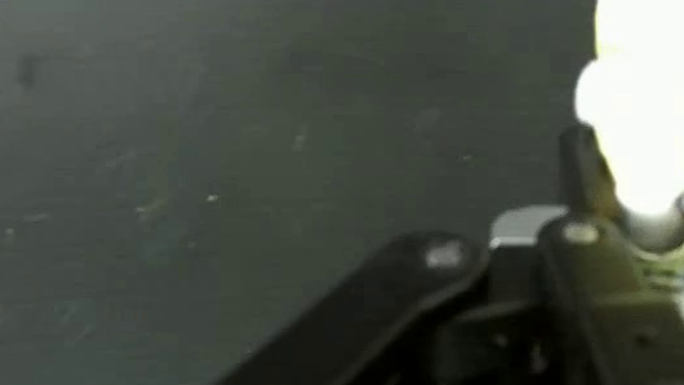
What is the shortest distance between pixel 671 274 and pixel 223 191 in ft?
0.45

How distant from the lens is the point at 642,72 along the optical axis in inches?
5.76

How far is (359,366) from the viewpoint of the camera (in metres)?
0.10

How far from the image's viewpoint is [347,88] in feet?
0.78

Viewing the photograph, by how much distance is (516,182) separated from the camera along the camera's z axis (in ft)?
0.80

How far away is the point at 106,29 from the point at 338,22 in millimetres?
56

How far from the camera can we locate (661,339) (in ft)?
0.31

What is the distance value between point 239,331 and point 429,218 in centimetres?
6.5

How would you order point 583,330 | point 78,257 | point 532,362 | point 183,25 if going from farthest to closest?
point 78,257
point 183,25
point 532,362
point 583,330

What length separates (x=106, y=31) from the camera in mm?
239

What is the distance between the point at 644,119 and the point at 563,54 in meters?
0.08

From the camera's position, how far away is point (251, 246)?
26.4cm

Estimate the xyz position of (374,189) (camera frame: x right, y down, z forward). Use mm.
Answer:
(9, -1, 250)

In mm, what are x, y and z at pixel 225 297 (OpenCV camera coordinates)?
(-31, 28, 273)

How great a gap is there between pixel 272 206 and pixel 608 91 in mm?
124

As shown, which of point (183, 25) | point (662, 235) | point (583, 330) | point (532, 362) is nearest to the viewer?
point (583, 330)

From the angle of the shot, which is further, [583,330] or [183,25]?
[183,25]

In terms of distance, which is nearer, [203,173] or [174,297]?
[203,173]

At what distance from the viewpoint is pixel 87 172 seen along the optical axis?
260mm

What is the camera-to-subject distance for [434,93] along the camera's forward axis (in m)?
0.23

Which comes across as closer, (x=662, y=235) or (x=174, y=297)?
(x=662, y=235)

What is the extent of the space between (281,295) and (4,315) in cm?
7.7

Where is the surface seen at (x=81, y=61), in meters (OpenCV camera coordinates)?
(-0.062, -0.033, 0.244)
